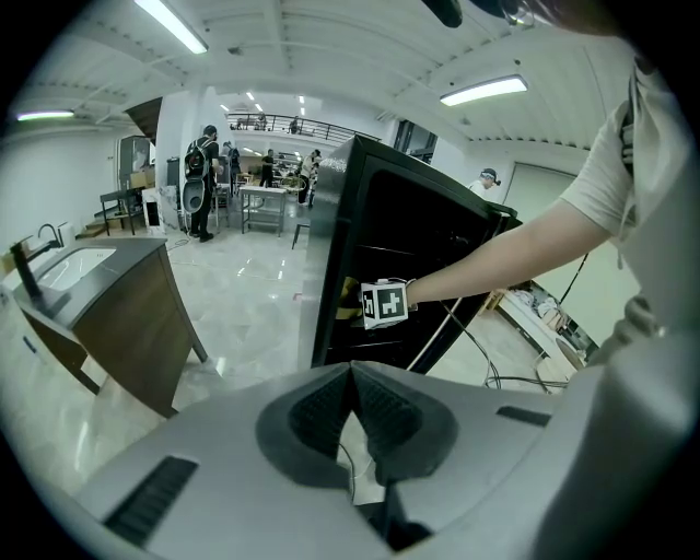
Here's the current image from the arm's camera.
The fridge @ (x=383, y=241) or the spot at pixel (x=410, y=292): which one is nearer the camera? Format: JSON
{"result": "spot at pixel (x=410, y=292)"}

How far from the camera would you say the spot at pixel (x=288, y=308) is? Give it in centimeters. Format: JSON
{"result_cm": 136.6}

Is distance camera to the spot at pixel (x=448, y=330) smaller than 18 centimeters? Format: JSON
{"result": false}

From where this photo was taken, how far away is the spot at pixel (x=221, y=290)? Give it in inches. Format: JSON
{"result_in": 52.3}

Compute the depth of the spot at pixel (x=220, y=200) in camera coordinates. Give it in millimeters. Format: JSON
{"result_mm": 2378}

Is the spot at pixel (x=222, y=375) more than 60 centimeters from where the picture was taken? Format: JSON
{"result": true}

